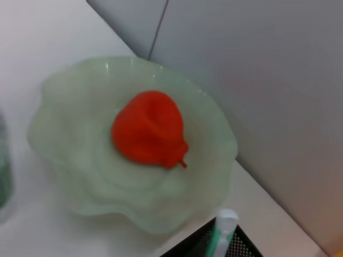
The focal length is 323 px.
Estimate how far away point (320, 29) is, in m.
0.31
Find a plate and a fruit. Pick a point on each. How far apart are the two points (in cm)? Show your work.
Plate: pixel (69, 177), depth ≈ 34.1 cm
Fruit: pixel (147, 133), depth ≈ 34.2 cm
Offset across the image ≈ 9.3 cm
Depth offset = 34.2 − 34.1 = 0.1 cm
Distance = √(offset across the image² + depth offset²) = √(9.3² + 0.1²) = 9.3 cm
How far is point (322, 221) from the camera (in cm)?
38.8
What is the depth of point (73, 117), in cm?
36.4
